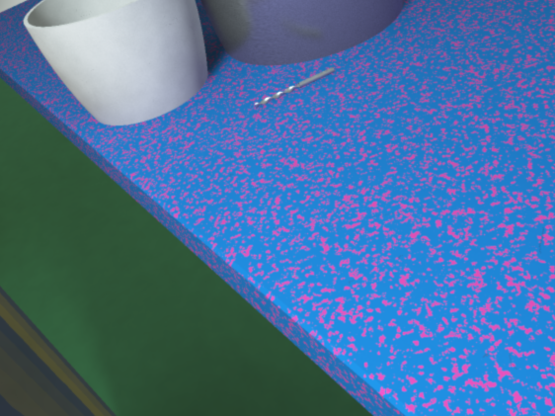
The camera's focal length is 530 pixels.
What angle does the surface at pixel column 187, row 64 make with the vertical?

10°

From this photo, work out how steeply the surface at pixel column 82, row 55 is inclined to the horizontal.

86°

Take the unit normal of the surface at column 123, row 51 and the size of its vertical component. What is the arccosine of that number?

85°

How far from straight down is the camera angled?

51°

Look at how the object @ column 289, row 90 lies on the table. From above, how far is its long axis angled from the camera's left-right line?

24°

